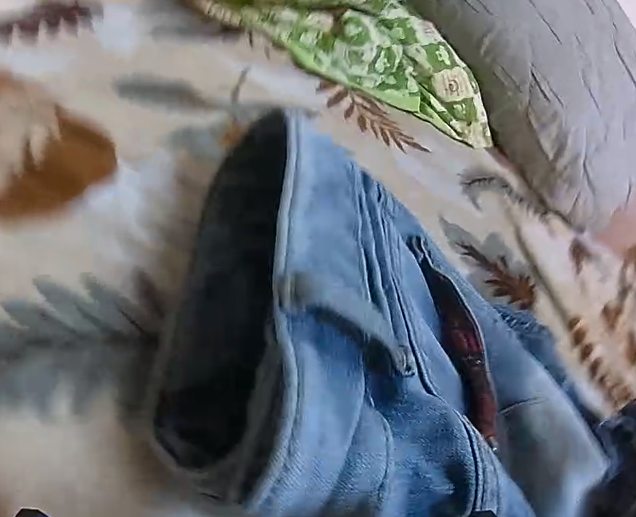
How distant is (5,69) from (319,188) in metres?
0.200

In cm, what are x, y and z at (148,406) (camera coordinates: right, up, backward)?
(-6.1, -5.2, -16.2)

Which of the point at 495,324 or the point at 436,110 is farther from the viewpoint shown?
the point at 436,110

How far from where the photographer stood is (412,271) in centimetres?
21.3

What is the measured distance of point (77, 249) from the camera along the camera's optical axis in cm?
18.5

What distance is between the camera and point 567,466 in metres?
0.254

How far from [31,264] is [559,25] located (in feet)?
2.179

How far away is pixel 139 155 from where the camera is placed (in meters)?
0.239

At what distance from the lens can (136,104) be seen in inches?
10.64

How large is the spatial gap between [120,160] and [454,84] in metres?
0.452

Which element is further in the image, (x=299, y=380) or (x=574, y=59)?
(x=574, y=59)

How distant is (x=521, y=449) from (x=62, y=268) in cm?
24.4

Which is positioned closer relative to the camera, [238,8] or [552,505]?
[552,505]

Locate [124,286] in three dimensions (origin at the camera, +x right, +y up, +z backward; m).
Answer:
(-0.078, -0.009, -0.188)

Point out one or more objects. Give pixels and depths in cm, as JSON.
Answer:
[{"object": "jeans", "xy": [360, 387], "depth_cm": 12.8}]

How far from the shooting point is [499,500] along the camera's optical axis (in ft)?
0.472

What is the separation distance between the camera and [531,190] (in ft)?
2.045

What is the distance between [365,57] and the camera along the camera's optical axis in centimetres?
46.6
